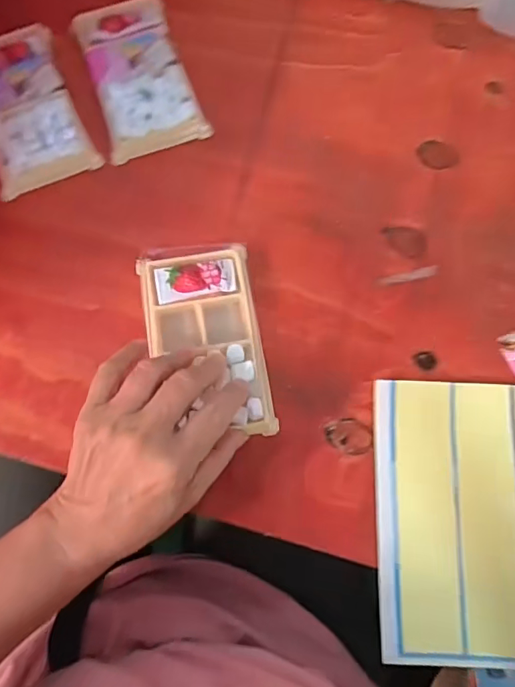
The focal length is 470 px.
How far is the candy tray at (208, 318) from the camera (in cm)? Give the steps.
Edge pixels: (214, 245), (250, 435)
Real size ≈ 13.6 cm
Size in the image = √((250 - 214)² + (435 - 245)²) = 193 px
Distance = focal length × real size / size in the image = 470 × 13.6 / 193 = 33.1 cm
